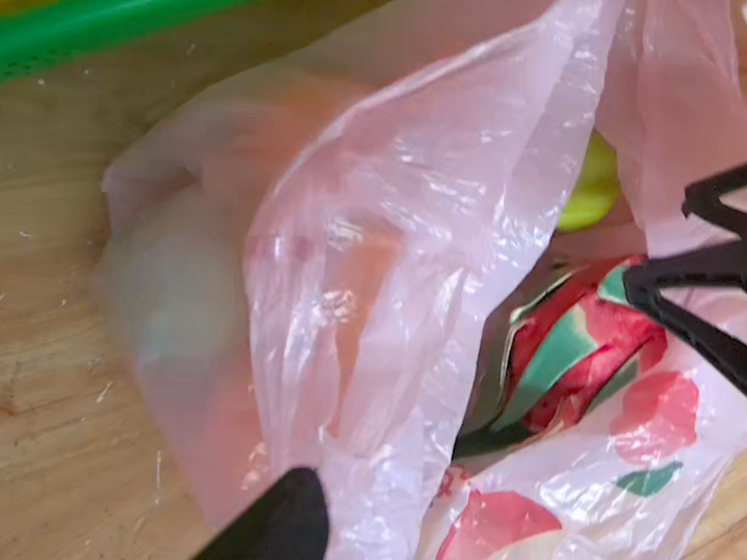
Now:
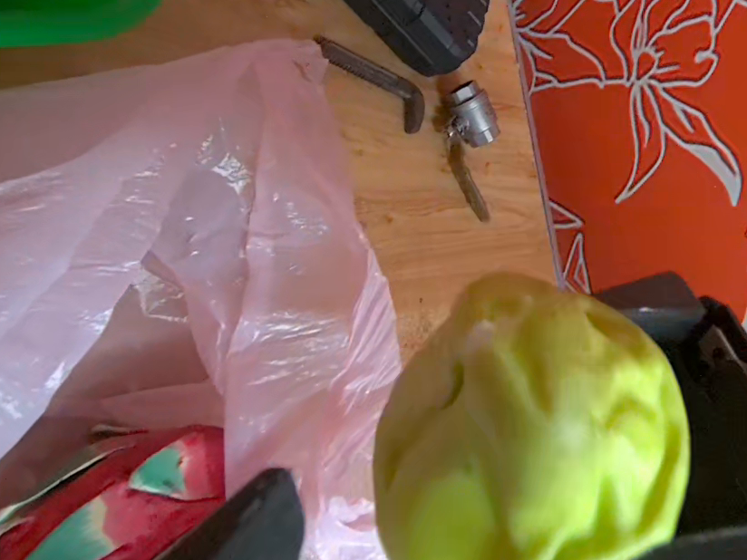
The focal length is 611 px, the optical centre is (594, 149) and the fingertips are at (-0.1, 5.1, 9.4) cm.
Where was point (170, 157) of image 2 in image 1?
[605, 12]
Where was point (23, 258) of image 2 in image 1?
[518, 102]
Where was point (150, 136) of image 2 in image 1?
out of view
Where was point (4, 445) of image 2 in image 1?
[529, 259]
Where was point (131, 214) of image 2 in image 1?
[582, 69]
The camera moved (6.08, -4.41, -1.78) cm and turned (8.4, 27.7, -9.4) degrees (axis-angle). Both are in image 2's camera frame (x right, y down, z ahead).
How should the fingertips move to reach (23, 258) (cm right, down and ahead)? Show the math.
In image 1: (518, 102)
Lens distortion: small, but non-square pixels can throw off triangulation
Depth ~ 22.3 cm
Right of the camera ~ -21.0 cm
Down from the camera ~ 3.8 cm
Offset = (right, down, depth) - fingertips = (-21.0, 3.8, 22.3) - (-0.1, 5.1, 9.4) = (-20.9, -1.3, 12.9) cm
Between the fingers? no
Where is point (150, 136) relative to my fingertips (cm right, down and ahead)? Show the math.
In image 1: out of view, so can't triangulate
Depth ~ 26.5 cm
Right of the camera ~ -19.4 cm
Down from the camera ~ -0.5 cm
Offset = (right, down, depth) - fingertips = (-19.4, -0.5, 26.5) - (-0.1, 5.1, 9.4) = (-19.3, -5.6, 17.1) cm
Between the fingers? no
